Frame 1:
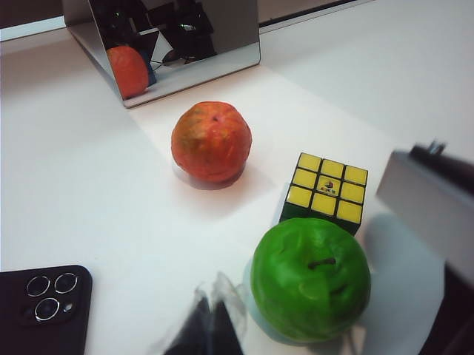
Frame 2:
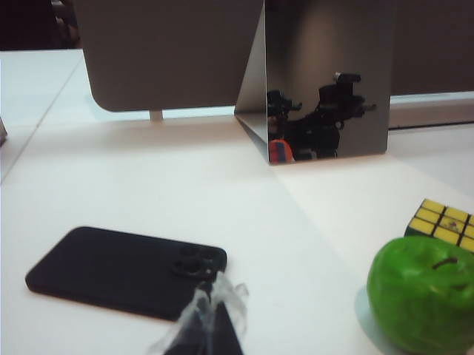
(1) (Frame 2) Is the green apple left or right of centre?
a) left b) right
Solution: b) right
